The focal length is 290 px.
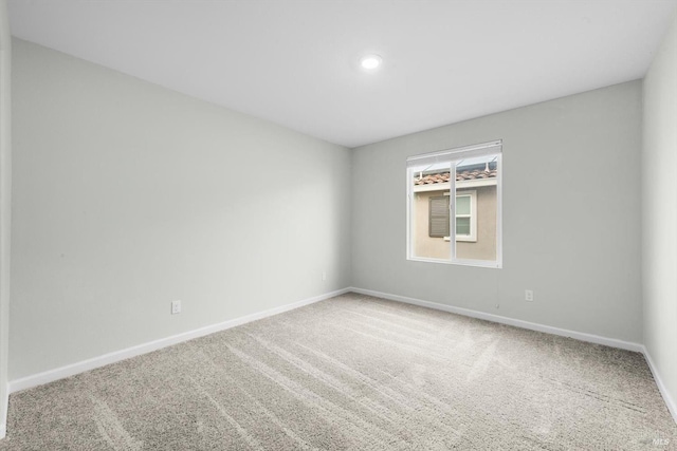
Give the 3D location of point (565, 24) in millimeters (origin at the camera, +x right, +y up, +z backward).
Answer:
(1412, 1251, -1824)

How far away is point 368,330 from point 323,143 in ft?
8.74

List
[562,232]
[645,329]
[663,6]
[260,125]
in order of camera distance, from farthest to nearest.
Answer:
[260,125]
[562,232]
[645,329]
[663,6]

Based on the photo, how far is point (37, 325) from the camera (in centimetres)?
201

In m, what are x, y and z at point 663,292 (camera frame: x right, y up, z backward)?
(2.17, -0.44, -1.96)

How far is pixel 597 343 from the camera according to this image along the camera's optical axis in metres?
2.70

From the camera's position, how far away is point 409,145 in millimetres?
4066

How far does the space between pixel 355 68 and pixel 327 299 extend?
303 centimetres

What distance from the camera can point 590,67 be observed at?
2.32m

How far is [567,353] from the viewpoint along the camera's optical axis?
2.52 meters

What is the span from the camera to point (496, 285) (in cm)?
330

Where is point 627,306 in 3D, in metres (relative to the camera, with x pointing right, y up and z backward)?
(2.54, -0.71, -2.57)

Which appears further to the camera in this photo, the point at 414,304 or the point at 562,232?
the point at 414,304

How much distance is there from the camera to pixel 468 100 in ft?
9.66

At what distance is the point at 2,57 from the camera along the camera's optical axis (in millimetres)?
1566

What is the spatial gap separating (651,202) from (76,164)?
4340mm

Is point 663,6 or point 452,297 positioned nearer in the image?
point 663,6

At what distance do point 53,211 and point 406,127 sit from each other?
3.55 meters

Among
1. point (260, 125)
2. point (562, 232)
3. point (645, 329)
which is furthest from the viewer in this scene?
point (260, 125)

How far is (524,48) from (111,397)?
3.63 m

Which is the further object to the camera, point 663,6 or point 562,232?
point 562,232

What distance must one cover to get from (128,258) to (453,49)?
9.79ft

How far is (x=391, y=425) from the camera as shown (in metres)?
1.64
